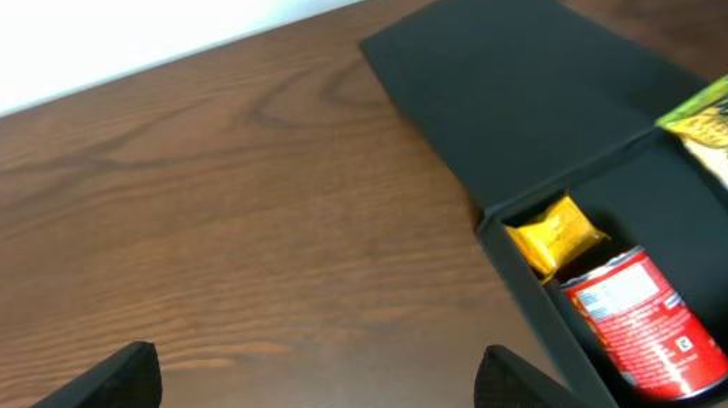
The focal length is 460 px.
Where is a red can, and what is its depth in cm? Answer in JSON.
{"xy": [671, 361], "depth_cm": 32.1}
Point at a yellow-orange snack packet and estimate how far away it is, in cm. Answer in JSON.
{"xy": [561, 234], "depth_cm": 39.2}
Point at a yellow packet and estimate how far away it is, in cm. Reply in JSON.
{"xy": [715, 121], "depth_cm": 31.2}
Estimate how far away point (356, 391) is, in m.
0.423
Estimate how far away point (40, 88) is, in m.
0.587
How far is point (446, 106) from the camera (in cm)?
44.2
